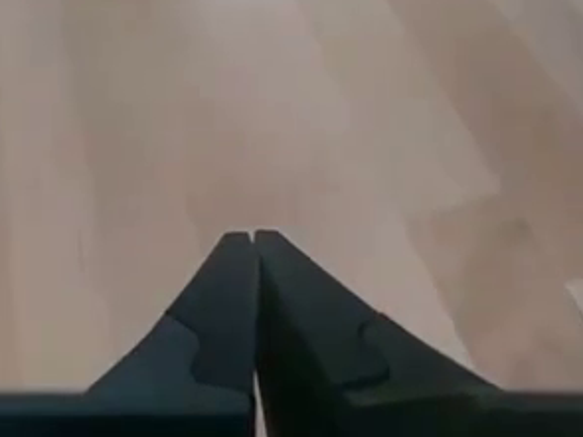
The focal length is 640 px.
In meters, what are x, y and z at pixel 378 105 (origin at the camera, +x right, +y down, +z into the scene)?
(0.043, -0.058, 0.339)

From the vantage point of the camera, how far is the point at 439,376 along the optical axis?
0.068m

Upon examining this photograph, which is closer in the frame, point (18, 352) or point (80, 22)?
point (18, 352)

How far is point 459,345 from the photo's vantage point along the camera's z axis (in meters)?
0.279

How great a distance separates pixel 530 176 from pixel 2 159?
10.67 inches

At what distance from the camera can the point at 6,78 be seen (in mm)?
372

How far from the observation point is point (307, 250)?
0.996ft

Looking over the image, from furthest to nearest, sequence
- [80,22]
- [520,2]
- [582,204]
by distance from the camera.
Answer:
[80,22] > [520,2] > [582,204]

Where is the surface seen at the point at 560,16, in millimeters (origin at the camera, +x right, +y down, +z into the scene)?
(138, -106, 356)

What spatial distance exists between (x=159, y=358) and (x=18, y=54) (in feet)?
1.222

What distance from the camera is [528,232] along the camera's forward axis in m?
0.300

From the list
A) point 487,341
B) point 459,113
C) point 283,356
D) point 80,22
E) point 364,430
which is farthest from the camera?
point 80,22

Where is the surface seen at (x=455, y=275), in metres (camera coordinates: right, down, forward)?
(0.068, 0.024, 0.293)

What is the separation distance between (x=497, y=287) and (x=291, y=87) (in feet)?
0.468

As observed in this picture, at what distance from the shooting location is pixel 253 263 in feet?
0.313

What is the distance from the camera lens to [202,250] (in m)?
0.308

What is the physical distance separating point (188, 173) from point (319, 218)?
7.1 cm

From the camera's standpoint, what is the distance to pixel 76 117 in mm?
352

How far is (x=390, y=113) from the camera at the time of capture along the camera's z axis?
336mm

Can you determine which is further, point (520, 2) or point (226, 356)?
point (520, 2)

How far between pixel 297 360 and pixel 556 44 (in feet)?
1.051

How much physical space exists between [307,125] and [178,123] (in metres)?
0.069

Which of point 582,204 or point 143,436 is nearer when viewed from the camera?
point 143,436
